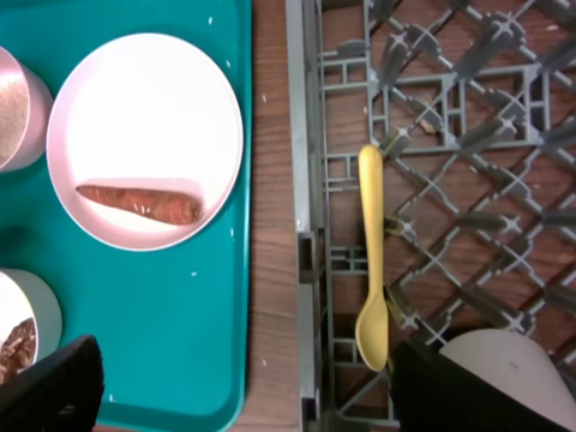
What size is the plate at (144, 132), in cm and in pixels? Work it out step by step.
Physical size ≈ 18.6 cm
Edges: (145, 34), (145, 250)
Size in pixels = 250 - 34 = 216 px
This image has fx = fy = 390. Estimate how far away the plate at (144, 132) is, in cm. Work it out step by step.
Depth = focal length · physical size / size in pixels = 390 · 18.6 / 216 = 33.6 cm
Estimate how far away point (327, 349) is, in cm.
29.9
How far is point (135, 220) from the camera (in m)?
0.35
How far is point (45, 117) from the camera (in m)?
0.35
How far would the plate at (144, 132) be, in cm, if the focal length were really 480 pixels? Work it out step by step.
Depth = focal length · physical size / size in pixels = 480 · 18.6 / 216 = 41.3 cm
